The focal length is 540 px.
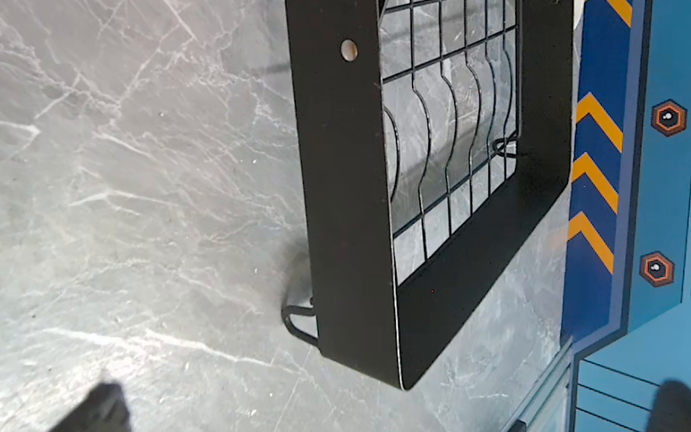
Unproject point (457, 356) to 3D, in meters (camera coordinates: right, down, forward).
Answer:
(0.101, 0.111, 0.506)

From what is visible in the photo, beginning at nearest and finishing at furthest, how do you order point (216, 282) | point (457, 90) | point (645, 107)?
point (216, 282)
point (457, 90)
point (645, 107)

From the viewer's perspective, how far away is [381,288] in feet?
0.830

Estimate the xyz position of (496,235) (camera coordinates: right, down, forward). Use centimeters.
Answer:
(11.0, 1.1, 39.6)

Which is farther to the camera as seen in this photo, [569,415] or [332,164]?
[569,415]

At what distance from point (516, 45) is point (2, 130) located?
0.397 metres

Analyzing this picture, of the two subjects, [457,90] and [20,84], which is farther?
[457,90]

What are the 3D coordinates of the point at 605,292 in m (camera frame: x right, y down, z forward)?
(0.381, 0.100, 0.798)

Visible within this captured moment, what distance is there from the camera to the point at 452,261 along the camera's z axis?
37.2 cm

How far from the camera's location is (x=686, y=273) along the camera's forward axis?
72.5cm

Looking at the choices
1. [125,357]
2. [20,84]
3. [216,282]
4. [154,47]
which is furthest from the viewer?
[216,282]

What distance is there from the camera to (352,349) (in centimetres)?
27.9

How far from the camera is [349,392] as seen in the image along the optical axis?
0.379 meters

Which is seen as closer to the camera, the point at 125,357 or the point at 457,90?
the point at 125,357

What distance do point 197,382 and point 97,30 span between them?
0.153 metres

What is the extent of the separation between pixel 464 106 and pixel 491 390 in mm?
297

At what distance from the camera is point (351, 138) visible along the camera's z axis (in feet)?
0.763

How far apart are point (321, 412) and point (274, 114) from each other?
0.177m

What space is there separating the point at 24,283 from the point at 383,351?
0.145 metres

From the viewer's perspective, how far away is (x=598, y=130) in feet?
2.467

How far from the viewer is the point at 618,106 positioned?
72.8 centimetres

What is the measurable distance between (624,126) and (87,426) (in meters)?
0.784

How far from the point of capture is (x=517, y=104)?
0.469 m
